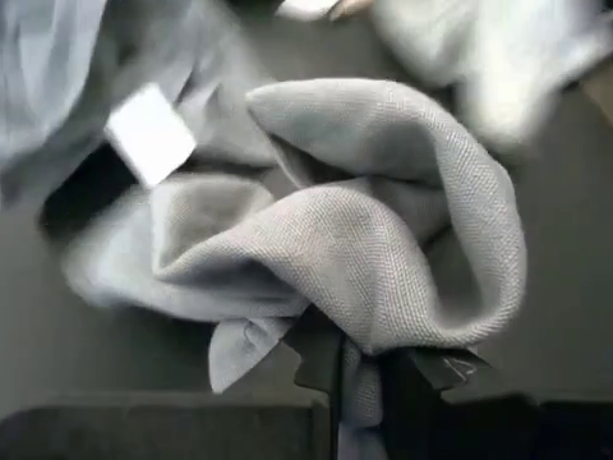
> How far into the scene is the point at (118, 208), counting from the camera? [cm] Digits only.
25.2
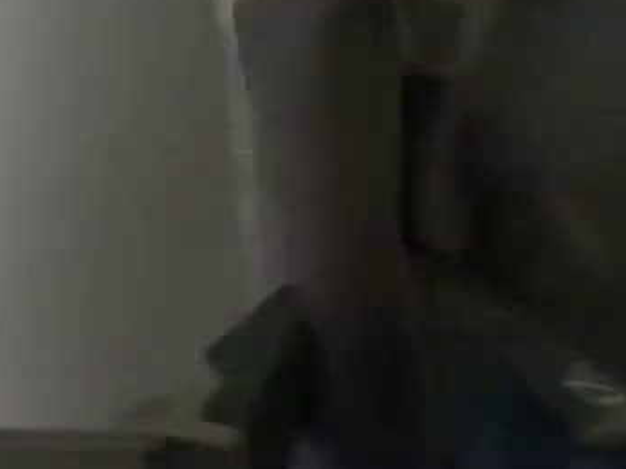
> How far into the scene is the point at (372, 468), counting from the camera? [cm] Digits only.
9.6
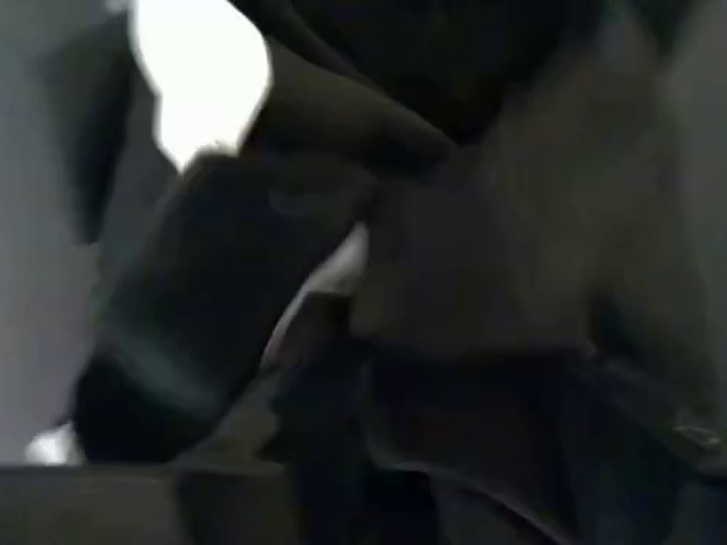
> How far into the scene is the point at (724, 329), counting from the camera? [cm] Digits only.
16.4
